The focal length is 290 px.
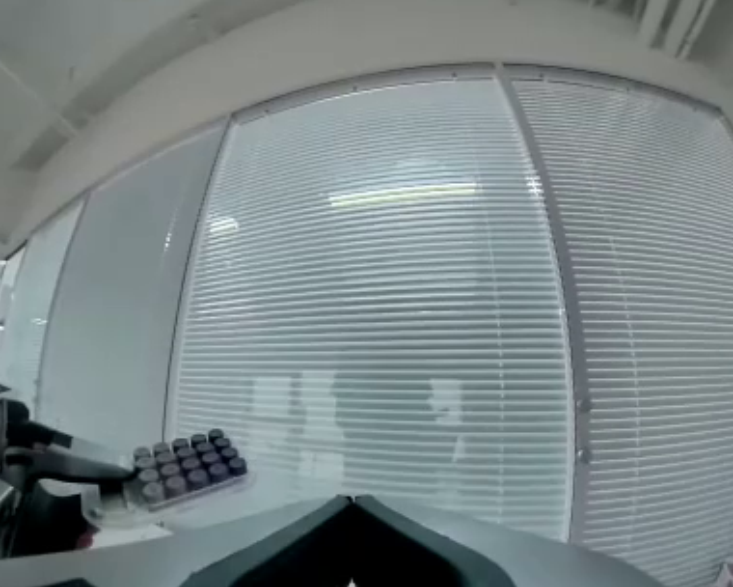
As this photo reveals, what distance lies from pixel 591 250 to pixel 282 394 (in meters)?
0.797

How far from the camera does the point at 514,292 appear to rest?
0.599m

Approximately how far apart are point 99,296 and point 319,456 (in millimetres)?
1090

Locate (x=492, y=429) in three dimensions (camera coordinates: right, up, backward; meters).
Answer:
(0.257, -0.265, -0.511)

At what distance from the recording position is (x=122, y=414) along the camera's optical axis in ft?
2.353

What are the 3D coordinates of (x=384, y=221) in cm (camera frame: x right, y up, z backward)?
(4.5, 18.0, -72.6)

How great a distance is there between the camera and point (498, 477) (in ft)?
1.552

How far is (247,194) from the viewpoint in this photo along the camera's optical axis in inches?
34.34

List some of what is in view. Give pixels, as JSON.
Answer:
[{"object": "calculator", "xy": [190, 466]}]

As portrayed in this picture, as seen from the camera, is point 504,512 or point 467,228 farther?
point 467,228

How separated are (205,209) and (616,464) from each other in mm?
1311

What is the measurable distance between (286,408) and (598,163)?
102.8cm

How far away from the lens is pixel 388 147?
81.0 cm

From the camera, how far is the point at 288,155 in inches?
35.07

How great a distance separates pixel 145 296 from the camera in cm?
84.3

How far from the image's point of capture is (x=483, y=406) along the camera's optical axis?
0.531 meters

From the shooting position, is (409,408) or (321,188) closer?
(409,408)

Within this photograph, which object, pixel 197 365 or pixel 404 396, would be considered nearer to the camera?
pixel 404 396
